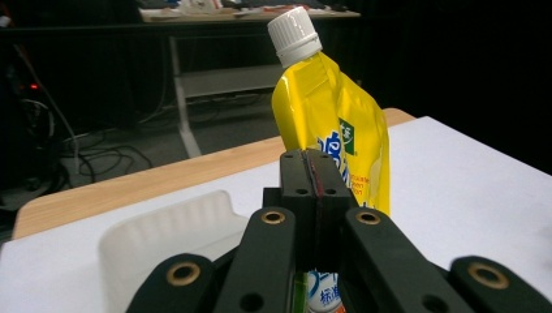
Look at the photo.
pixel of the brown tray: Not found.
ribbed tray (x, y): <165, 231>
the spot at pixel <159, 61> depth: 157.5cm.
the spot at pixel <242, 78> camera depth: 170.1cm.
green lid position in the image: Green lid not found.
